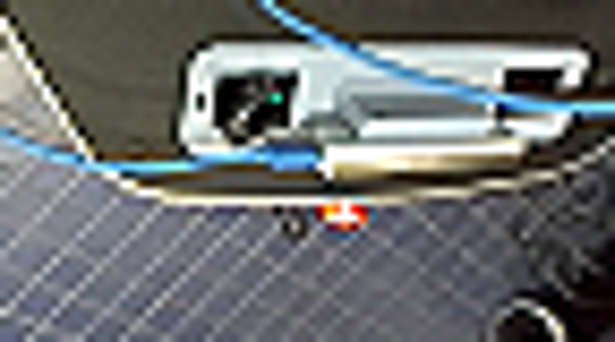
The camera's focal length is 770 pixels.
depth from camera for point 397,226
In millimetres, please. Format: JSON
=> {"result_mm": 996}
What's the z-distance of point 226,81 from the camera in millimetres? Format: JSON
=> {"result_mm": 342}
In terms of distance from the camera, does point 550,320 exceed point 251,55? Format: JSON
=> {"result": true}
